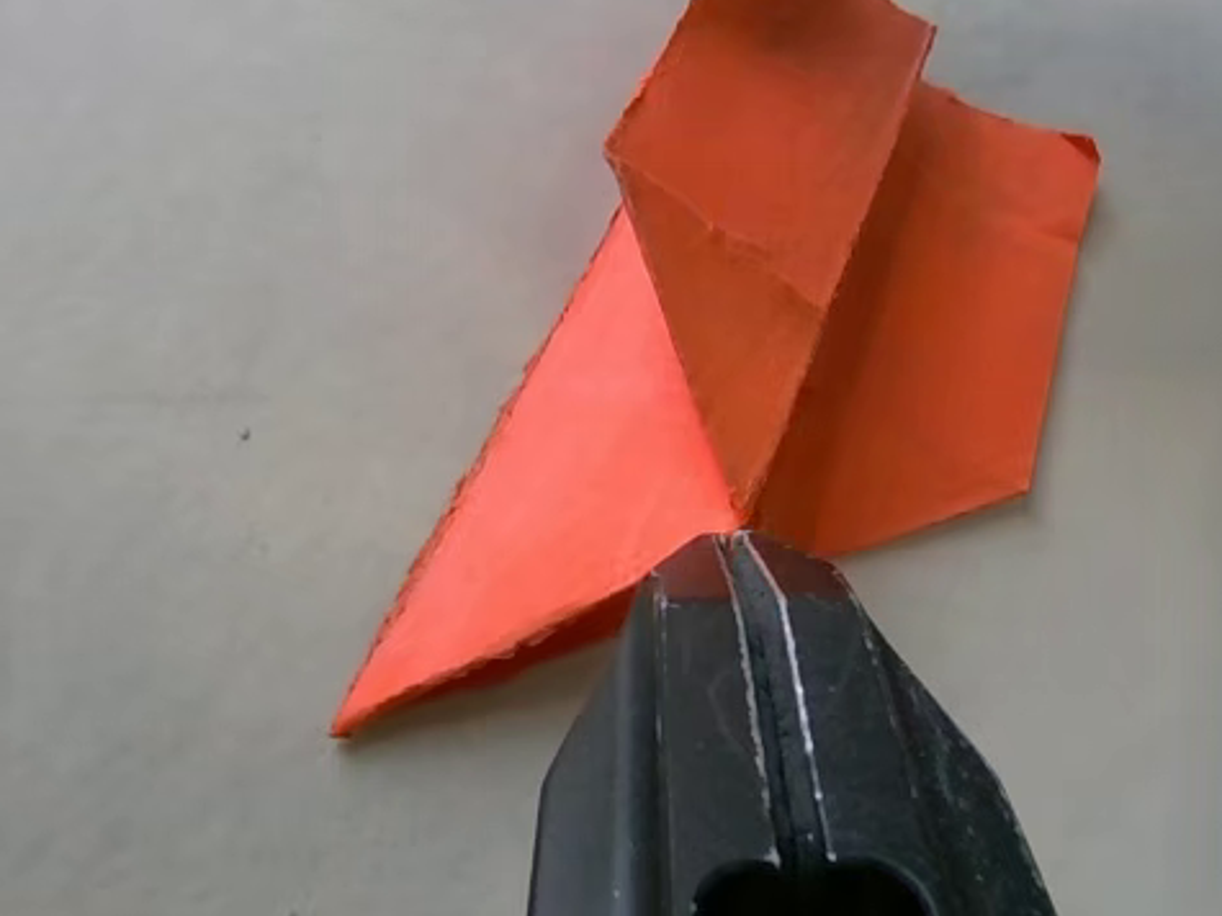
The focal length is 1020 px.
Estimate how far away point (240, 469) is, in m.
0.118
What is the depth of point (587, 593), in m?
0.105
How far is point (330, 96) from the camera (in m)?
0.150
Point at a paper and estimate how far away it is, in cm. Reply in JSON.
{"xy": [801, 343], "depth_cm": 11.9}
